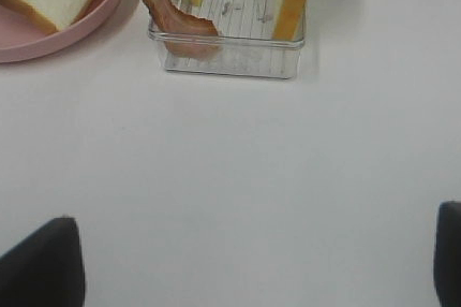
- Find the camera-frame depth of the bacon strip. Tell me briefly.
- The bacon strip sits about 18.0 in away.
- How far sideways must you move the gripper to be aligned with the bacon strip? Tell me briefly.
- Best guess: 2.4 in left.
